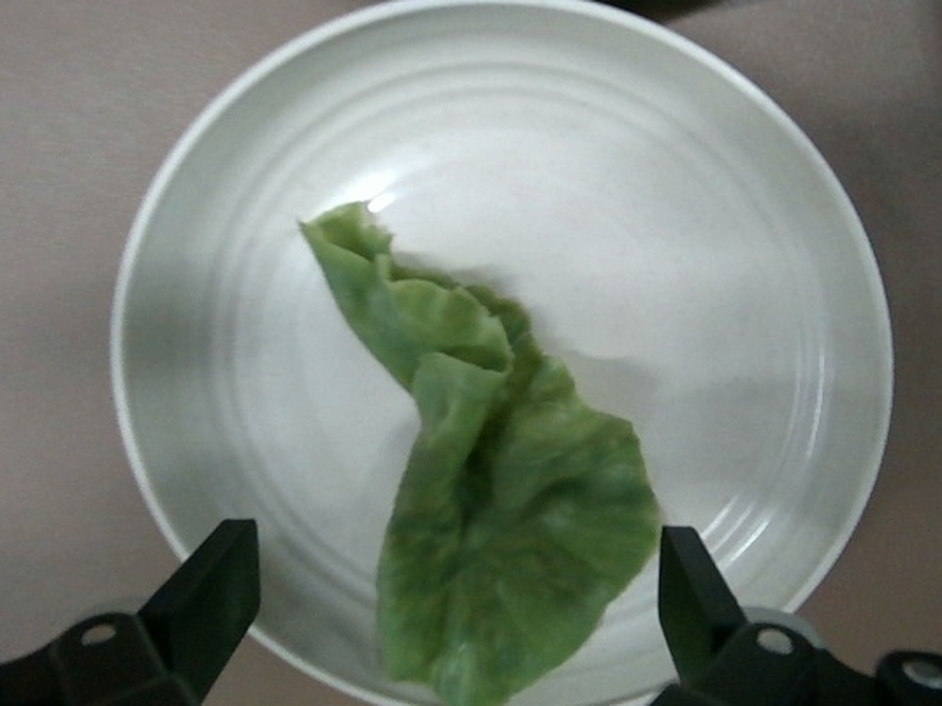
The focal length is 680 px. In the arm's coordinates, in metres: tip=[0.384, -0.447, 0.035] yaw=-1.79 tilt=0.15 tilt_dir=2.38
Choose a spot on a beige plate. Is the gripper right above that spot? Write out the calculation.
Beige plate: pixel (709, 257)
Spot straight below the gripper: (470, 515)
Gap right in the image ≈ 0.062 m
Gap up in the image ≈ 0.068 m
Image right, in the arm's axes = (cos(yaw), sin(yaw)) = (cos(-1.79), sin(-1.79)) = (-0.217, -0.976)
Image up, in the arm's axes = (-sin(yaw), cos(yaw)) = (0.976, -0.217)
Move = gap right × image right + gap up × image up = 0.062 × (-0.217, -0.976) + 0.068 × (0.976, -0.217) = (0.053, -0.075) m
New position = tip + move = (0.384, -0.447) + (0.053, -0.075) = (0.437, -0.522) m
Length of the move = √(0.053² + (-0.075)²) = 0.092 m
Lined up (within 0.02 m)? 0.092 ≥ 0.02, so no
